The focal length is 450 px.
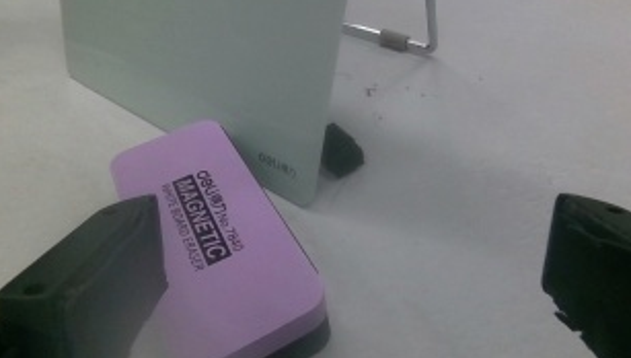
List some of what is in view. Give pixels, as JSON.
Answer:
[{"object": "thin bright metal wire stand", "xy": [430, 9]}]

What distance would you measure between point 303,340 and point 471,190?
99 mm

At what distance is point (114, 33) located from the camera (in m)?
0.253

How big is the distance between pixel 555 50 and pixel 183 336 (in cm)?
26.5

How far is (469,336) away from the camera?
15.1cm

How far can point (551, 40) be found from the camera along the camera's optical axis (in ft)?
0.920

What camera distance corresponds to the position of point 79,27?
0.901ft

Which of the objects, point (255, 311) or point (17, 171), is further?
point (17, 171)

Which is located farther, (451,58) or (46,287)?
(451,58)

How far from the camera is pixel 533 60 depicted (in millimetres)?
266

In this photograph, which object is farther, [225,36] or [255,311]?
[225,36]

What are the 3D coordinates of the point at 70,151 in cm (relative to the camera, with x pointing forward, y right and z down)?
(24.4, -13.4, -1.5)

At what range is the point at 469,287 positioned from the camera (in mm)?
164

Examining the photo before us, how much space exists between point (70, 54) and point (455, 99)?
245 mm

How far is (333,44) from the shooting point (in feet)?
0.538

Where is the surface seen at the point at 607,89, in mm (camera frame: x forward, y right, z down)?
(241, 158, -48)

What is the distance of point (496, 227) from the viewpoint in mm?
182

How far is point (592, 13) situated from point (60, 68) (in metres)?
0.367
